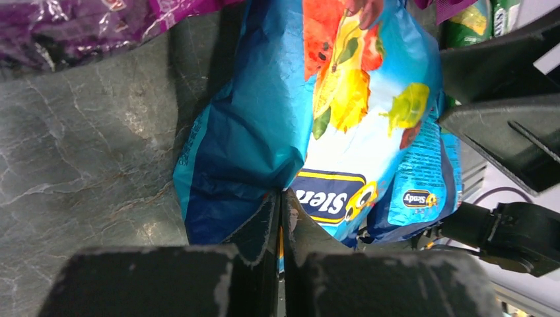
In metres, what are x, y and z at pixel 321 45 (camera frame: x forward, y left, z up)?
(0.121, -0.016, 0.048)

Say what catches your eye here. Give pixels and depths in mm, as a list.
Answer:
- bag [277,99]: 114 mm

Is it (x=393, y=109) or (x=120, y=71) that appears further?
(x=393, y=109)

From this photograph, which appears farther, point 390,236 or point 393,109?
point 390,236

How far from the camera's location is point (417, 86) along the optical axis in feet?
0.594

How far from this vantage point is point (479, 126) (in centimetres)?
16.6

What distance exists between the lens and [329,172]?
157 mm

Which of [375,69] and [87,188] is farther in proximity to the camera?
[375,69]

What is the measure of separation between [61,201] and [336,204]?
0.130m

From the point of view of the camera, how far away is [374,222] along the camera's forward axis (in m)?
0.246

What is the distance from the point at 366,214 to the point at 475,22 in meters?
0.252

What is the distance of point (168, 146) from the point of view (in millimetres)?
134

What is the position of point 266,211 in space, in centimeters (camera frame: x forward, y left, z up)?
(11.1, 0.7, -2.0)

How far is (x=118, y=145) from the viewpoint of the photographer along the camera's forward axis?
4.67 inches

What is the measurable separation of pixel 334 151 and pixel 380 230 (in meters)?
0.122

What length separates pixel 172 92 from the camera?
0.423ft

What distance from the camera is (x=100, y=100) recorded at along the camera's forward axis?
111 mm

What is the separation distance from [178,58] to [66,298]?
117mm
